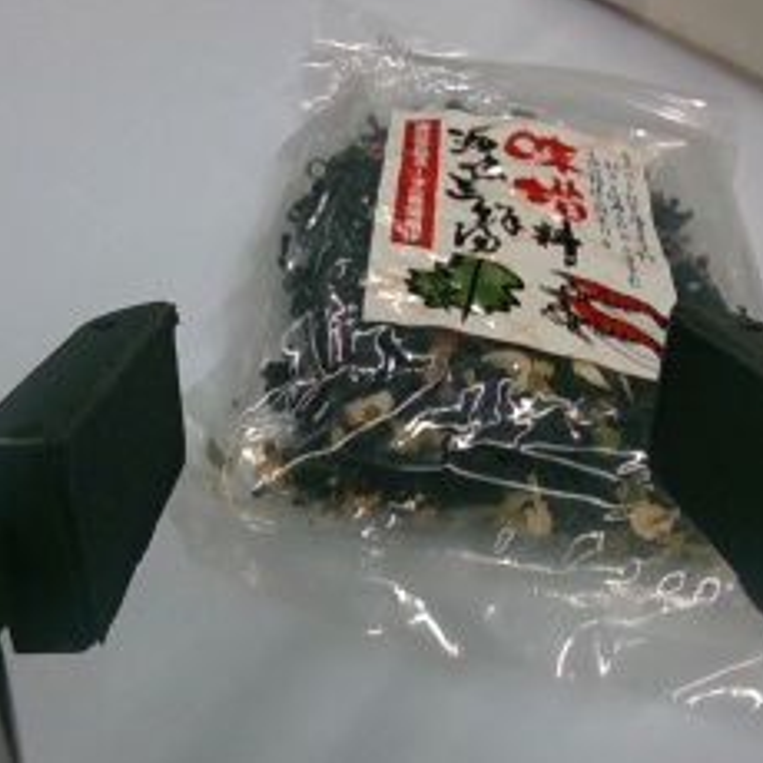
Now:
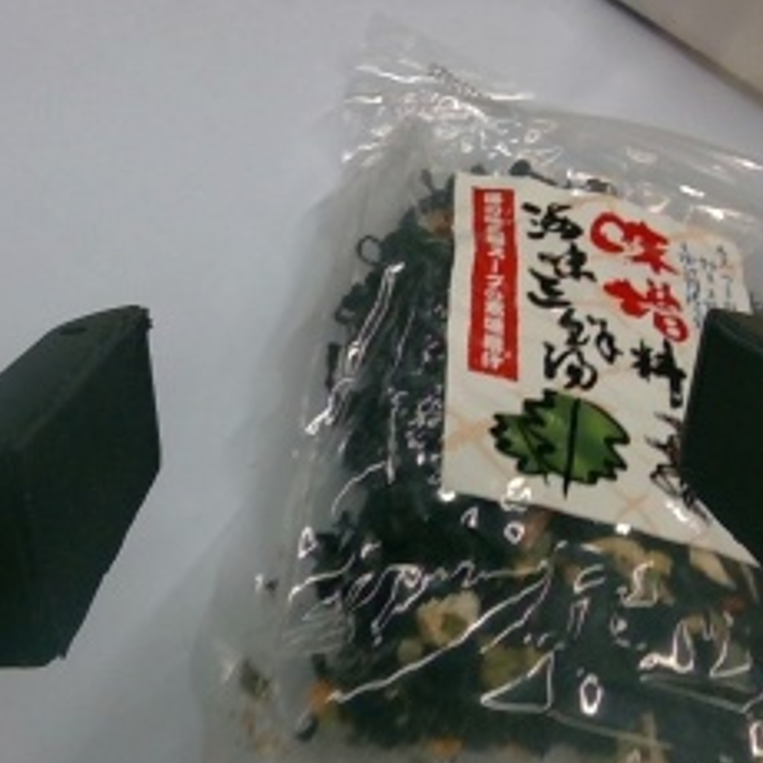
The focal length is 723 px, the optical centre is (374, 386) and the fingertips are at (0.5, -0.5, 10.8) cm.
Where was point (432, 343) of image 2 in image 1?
[361, 225]
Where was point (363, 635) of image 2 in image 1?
[303, 426]
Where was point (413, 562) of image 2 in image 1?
[341, 373]
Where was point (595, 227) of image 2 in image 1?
[509, 141]
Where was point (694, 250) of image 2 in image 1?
[601, 156]
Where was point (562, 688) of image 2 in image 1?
[458, 454]
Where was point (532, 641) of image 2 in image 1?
[434, 424]
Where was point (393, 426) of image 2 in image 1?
[327, 284]
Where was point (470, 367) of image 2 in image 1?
[392, 240]
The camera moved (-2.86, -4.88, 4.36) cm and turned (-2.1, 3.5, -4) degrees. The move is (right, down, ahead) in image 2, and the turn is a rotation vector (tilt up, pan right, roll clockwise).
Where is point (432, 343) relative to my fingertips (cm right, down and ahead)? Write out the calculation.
Match in image 1: (361, 225)
Lens distortion: small
Corrected for the turn = (361, 225) rotated by (2.1, -3.5, 4) degrees = (329, 194)
Disparity in y = 194 - 343 = -149 px
Pixels from centre = 194 - 386 = -192 px
Depth = (focal length * move down - pixels from centre * move ahead) / disparity = (723 * (-4.88) - (-192) * 4.36) / (-149) = (-3528.24 - (-837.12)) / (-149) = -2691.12 / (-149) = 18.1 cm
Right of the camera = (x - centre x) * depth / focal length = (432 - 374) * 18.1 / 723 = 1.5 cm
Down from the camera = (y - centre y) * depth / focal length = (343 - 386) * 18.1 / 723 = -1.1 cm
From the fingertips = (right, down, depth) - fingertips = (1.5, -1.1, 18.1) - (0.5, -0.5, 10.8) = (1.0, -0.6, 7.3) cm
Is that point where the fingertips would close? no
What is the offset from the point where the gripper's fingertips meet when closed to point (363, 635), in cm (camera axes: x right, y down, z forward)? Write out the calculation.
Match in image 1: (303, 426)
Lens distortion: small
Corrected for the turn = (303, 426) rotated by (2.1, -3.5, 4) degrees = (257, 393)
Disparity in y = 393 - 635 = -242 px
Pixels from centre = 393 - 386 = 7 px
Depth = (focal length * move down - pixels from centre * move ahead) / disparity = (723 * (-4.88) - 7 * 4.36) / (-242) = (-3528.24 - 30.52) / (-242) = -3558.76 / (-242) = 14.7 cm
Right of the camera = (x - centre x) * depth / focal length = (363 - 374) * 14.7 / 723 = -0.2 cm
Down from the camera = (y - centre y) * depth / focal length = (635 - 386) * 14.7 / 723 = 5.1 cm
From the fingertips = (right, down, depth) - fingertips = (-0.2, 5.1, 14.7) - (0.5, -0.5, 10.8) = (-0.7, 5.6, 3.9) cm
Is that point where the fingertips would close? no
